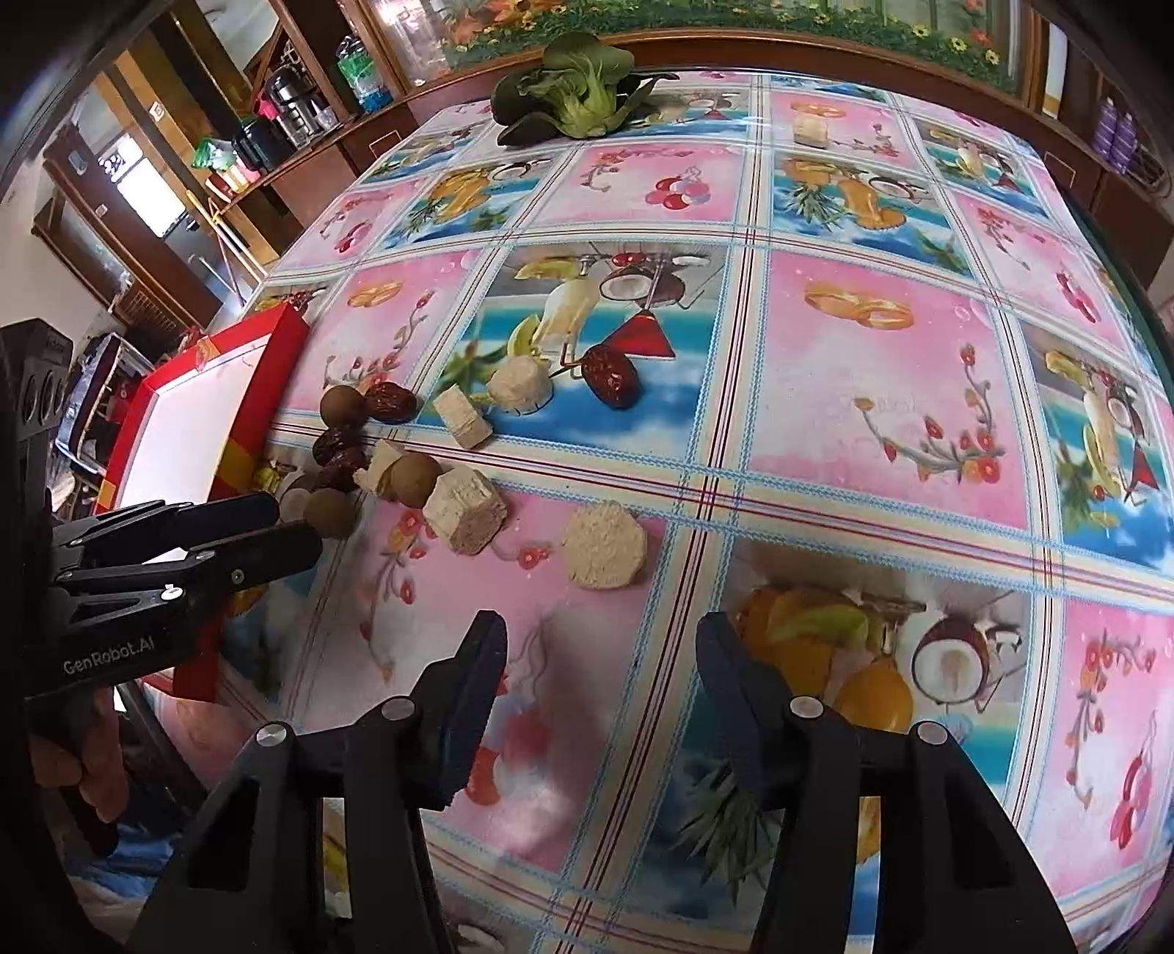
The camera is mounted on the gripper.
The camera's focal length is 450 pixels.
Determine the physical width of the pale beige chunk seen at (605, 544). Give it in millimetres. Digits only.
26

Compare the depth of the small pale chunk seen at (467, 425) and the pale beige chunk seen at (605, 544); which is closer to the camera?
pale beige chunk

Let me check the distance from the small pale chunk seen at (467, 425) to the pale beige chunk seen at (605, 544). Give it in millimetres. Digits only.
73

